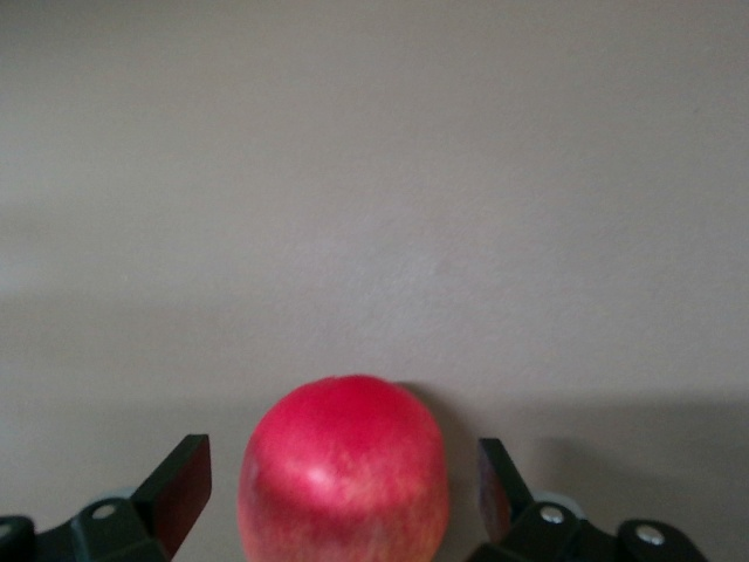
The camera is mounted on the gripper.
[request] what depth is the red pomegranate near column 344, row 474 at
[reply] 13.5 cm.
